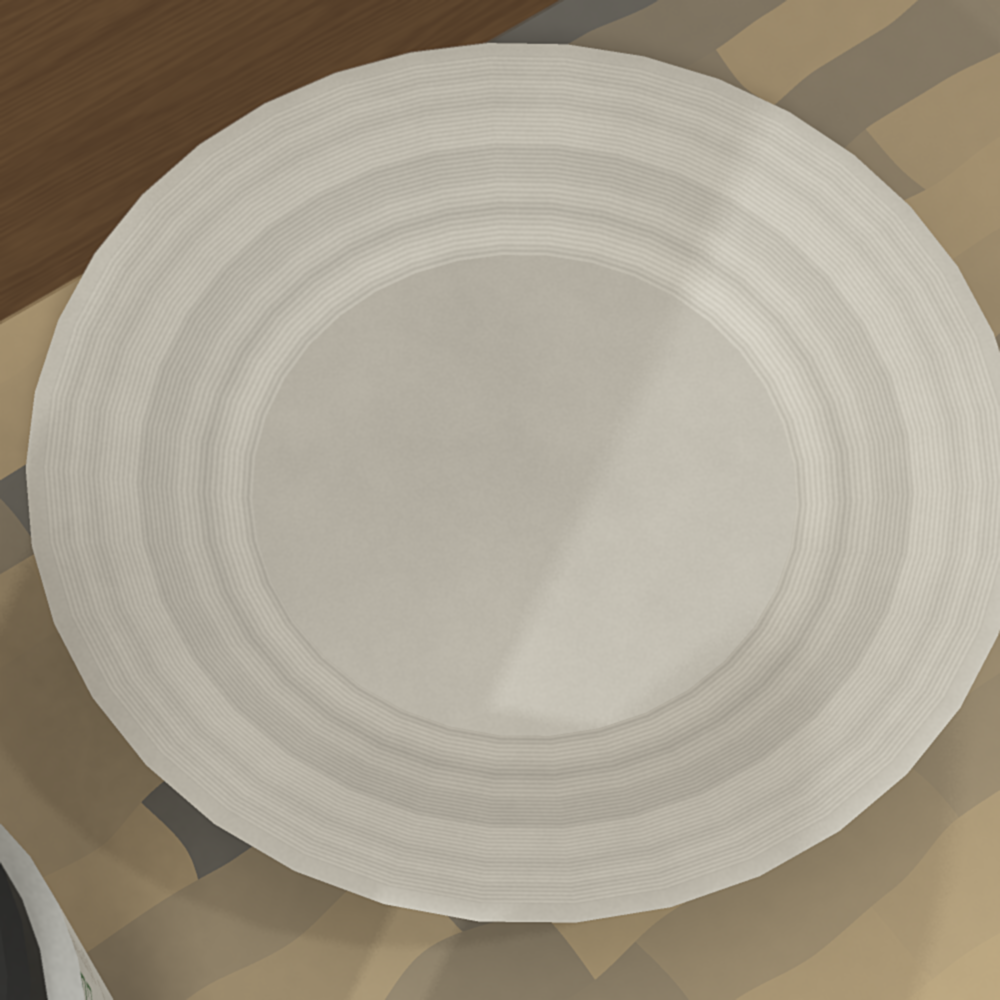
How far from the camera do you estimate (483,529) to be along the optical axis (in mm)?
404

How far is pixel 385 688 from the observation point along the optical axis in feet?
1.276

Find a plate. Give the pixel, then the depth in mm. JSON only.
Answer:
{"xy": [522, 482], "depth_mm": 409}

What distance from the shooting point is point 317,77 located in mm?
1627

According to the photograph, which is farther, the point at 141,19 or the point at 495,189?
the point at 141,19

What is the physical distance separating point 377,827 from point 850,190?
15.8 cm

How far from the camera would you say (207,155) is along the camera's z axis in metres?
0.420

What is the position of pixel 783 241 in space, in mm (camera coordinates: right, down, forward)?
(56, -51, 424)

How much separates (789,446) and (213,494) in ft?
0.364

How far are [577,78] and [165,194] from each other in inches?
3.41

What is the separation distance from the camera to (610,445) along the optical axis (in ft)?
1.354

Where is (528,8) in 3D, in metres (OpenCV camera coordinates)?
(0.022, -0.382, 1.662)

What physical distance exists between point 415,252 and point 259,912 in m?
0.137

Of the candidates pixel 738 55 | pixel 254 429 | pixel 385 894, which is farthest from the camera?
pixel 738 55

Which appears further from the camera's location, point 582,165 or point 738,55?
point 738,55

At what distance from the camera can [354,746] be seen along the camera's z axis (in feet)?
1.240

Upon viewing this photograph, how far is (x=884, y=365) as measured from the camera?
1.348ft

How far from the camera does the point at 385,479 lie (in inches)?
16.08
